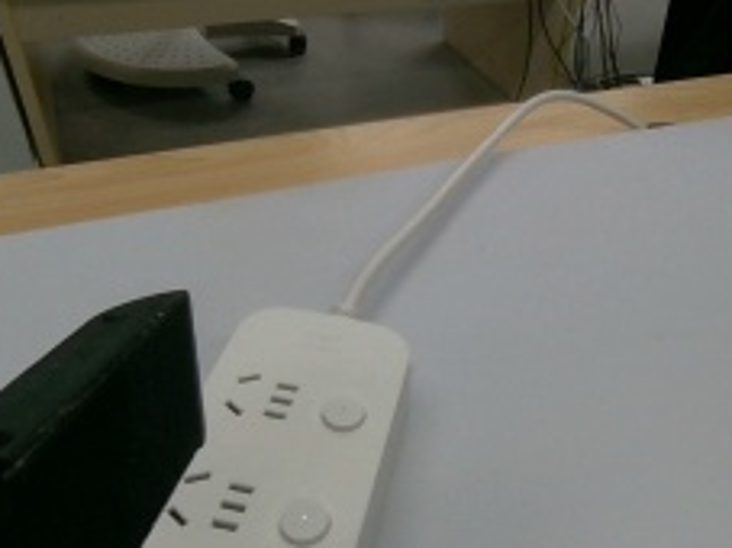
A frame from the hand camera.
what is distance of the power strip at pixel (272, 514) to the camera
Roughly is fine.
21cm.
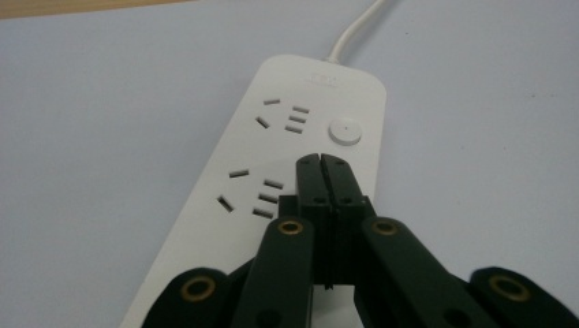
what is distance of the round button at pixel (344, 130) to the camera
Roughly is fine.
13cm.
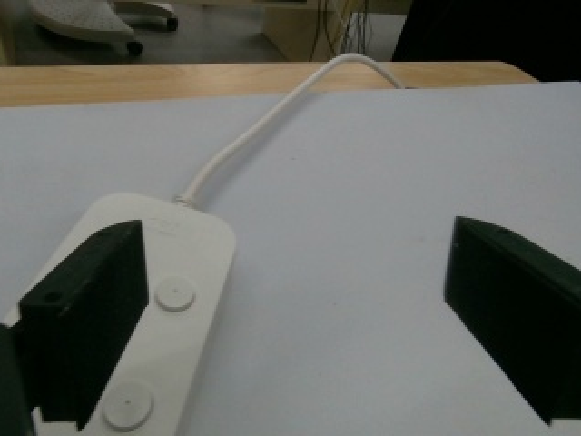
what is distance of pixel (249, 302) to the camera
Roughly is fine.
19cm.
